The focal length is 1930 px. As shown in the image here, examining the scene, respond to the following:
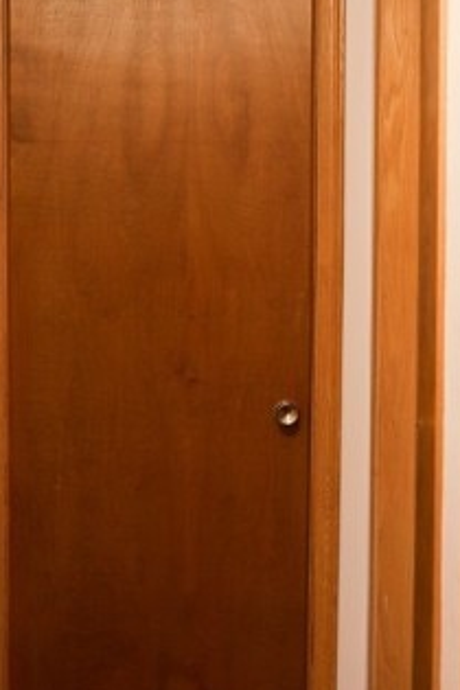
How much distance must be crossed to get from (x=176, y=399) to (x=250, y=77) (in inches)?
31.7

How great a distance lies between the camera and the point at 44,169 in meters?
4.73

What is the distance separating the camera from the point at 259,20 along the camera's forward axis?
475 centimetres

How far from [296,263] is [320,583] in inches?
31.2

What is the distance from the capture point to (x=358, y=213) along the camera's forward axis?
15.5 feet

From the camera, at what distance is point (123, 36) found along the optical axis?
15.6ft

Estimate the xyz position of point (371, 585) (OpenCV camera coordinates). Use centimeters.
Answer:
(34, 58, 465)

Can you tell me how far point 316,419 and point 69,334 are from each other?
0.64 m

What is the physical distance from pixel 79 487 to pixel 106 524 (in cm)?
11

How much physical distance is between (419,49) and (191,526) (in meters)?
1.28

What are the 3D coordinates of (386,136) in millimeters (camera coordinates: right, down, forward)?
(360, -478, 4508)

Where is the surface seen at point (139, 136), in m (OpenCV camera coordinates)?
(-0.22, -0.51, 4.75)

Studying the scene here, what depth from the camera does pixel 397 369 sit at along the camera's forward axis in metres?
4.56

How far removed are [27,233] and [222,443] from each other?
0.71 m

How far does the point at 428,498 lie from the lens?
3.59 m

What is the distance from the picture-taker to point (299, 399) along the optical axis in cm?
478

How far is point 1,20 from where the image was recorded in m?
4.67

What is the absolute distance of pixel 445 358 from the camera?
3350 millimetres
